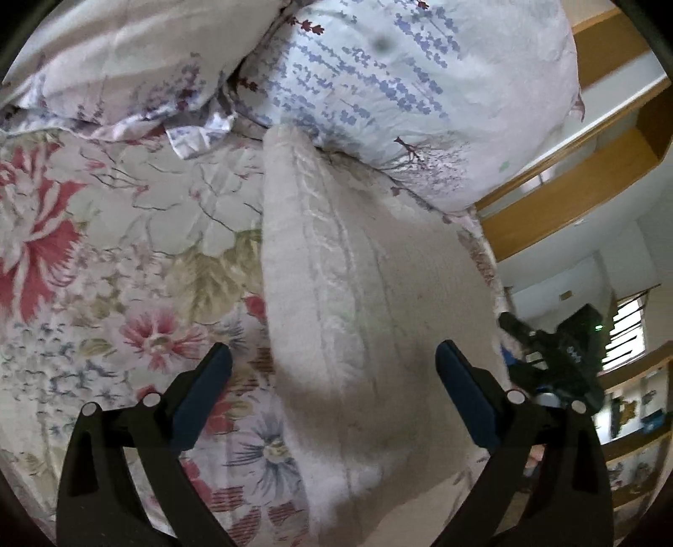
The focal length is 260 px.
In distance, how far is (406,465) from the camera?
84mm

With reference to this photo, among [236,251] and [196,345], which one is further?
[236,251]

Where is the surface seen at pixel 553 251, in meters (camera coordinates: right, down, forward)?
(2.643, -0.277, 2.286)

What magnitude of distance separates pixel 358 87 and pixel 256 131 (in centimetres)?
8.9

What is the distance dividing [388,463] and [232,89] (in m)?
0.256

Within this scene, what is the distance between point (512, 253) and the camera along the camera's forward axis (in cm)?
133.1

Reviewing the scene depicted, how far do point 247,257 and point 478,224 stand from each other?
55.0 centimetres

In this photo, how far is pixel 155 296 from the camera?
0.097 metres

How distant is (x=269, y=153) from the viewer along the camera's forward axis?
0.158 metres

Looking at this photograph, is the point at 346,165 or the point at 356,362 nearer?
the point at 356,362

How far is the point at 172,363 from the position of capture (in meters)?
0.093

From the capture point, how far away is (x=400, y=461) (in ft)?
0.277

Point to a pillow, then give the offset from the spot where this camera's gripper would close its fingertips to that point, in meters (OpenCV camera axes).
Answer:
[421,84], offset (0.073, -0.196, 0.036)

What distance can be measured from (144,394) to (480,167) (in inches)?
14.58

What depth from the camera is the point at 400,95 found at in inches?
6.89

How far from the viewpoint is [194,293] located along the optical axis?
0.113 m

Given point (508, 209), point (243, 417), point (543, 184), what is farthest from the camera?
point (508, 209)

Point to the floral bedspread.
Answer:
(105, 253)

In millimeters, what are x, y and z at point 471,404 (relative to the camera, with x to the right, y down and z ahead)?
(49, 47, 75)
